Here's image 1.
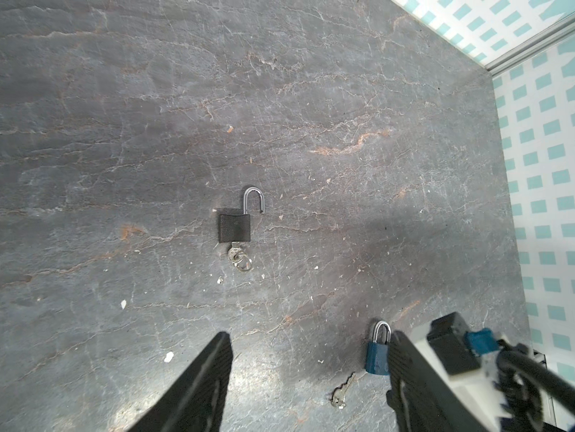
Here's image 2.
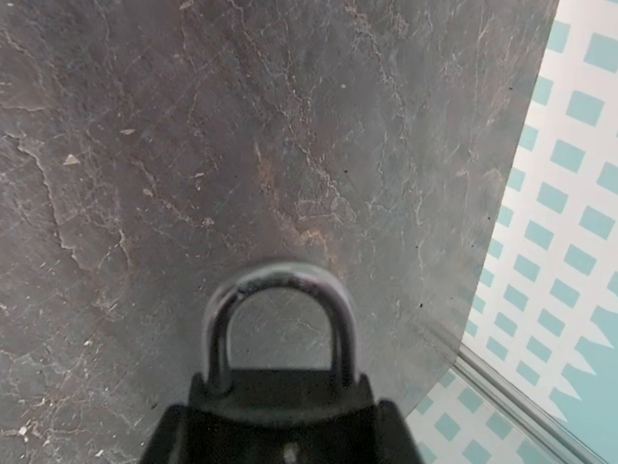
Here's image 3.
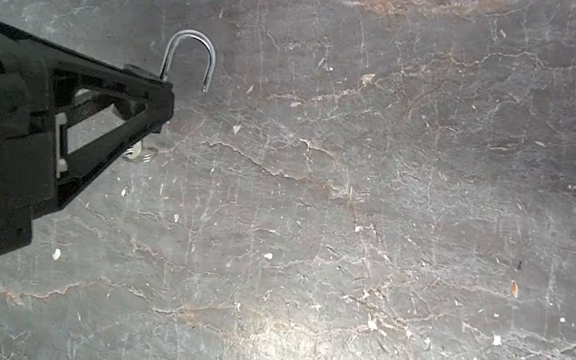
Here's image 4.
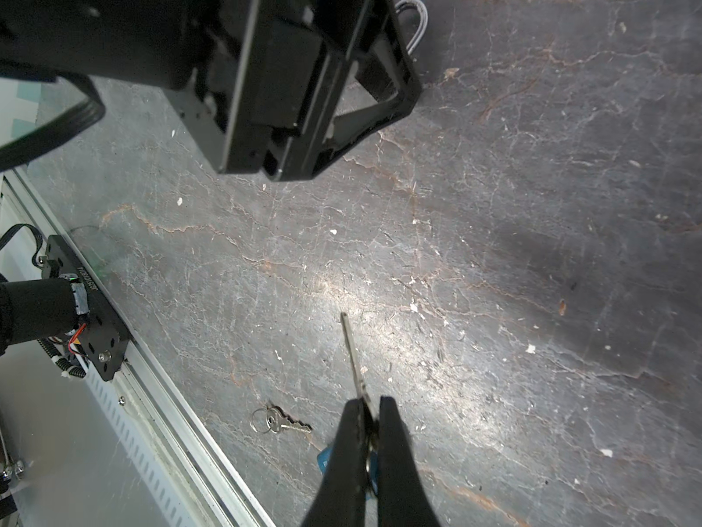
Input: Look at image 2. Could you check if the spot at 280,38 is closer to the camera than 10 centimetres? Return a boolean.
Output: False
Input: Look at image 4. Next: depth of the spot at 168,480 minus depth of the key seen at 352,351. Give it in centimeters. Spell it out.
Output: Twelve centimetres.
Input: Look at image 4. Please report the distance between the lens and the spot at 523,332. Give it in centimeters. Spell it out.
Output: Fifteen centimetres.
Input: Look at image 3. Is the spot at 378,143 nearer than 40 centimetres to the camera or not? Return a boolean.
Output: True
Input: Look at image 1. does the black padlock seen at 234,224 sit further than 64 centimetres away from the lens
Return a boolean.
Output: False
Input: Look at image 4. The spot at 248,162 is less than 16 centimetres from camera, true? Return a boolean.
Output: True
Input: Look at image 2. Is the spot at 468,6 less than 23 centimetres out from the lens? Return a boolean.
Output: False
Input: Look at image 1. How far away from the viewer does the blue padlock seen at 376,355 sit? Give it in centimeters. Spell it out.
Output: Thirty-one centimetres.
